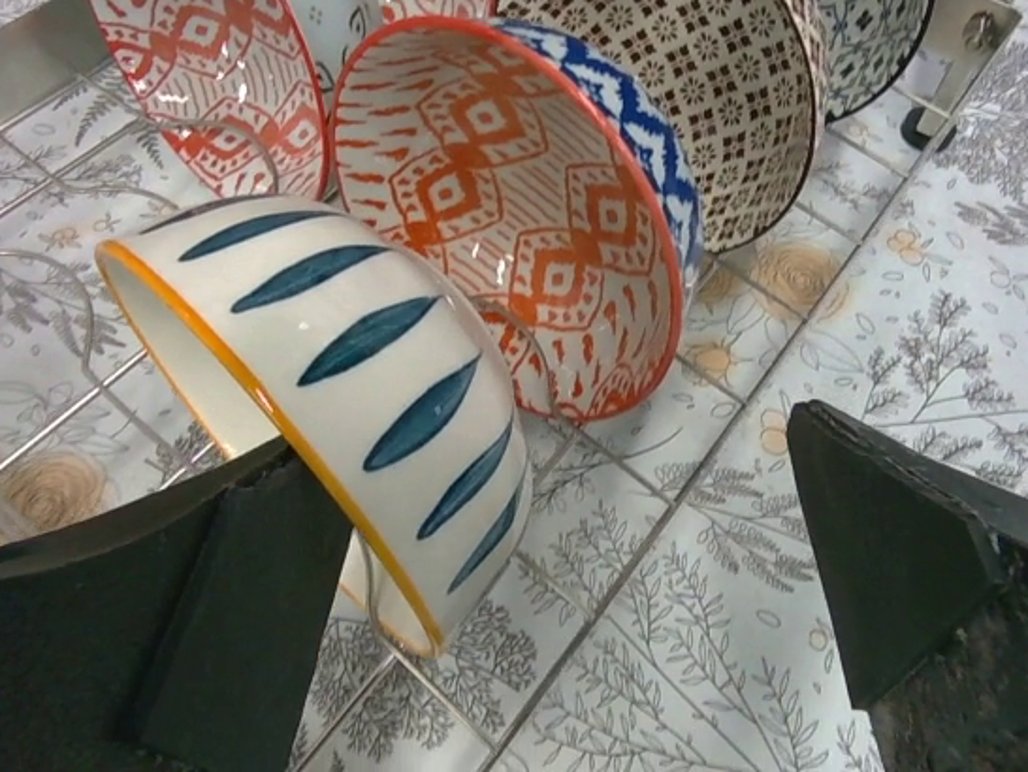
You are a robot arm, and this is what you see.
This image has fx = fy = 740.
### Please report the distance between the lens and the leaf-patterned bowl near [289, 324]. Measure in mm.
About 123 millimetres from the camera.

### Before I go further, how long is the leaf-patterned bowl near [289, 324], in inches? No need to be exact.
I'd guess 4 inches.

